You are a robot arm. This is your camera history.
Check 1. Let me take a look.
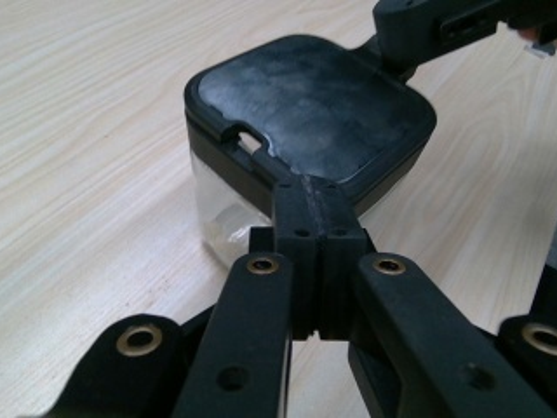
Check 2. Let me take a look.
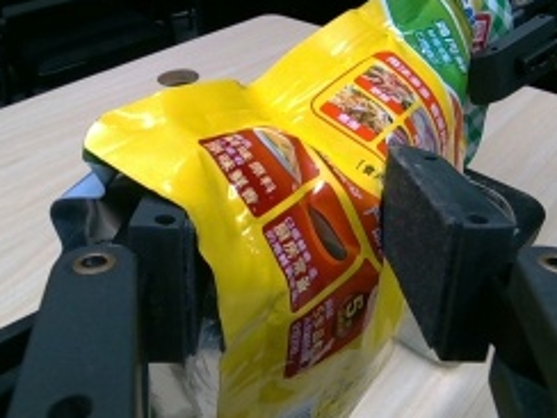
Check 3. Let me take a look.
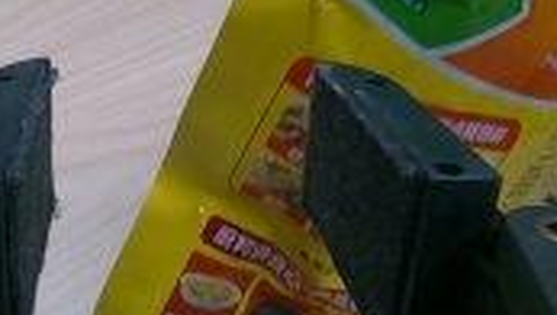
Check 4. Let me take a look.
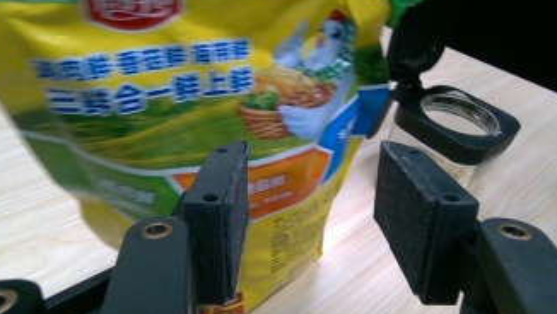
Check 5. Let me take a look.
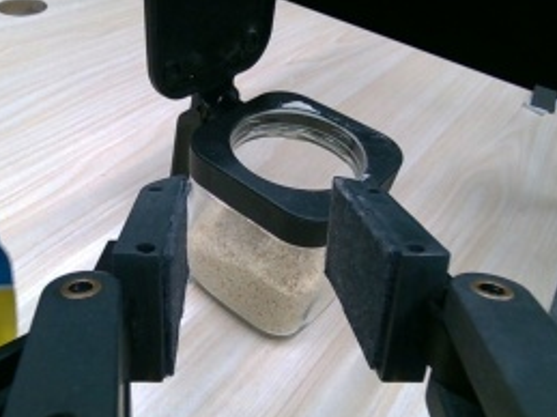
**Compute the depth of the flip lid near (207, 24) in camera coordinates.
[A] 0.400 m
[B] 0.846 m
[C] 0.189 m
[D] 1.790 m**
[C]

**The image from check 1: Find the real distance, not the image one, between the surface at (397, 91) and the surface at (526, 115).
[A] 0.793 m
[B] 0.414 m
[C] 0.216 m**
[C]

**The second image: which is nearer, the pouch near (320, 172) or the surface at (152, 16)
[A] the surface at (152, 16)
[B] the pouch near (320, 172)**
[B]

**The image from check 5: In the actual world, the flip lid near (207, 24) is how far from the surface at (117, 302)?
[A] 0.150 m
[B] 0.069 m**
[A]

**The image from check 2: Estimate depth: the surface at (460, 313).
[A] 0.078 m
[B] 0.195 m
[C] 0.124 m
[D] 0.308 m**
[A]

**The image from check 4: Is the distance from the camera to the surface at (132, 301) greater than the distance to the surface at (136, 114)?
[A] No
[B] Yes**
[A]

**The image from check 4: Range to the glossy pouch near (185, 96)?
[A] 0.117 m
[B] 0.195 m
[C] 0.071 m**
[A]

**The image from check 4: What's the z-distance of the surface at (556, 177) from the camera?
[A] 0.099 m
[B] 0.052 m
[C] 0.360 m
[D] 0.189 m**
[C]

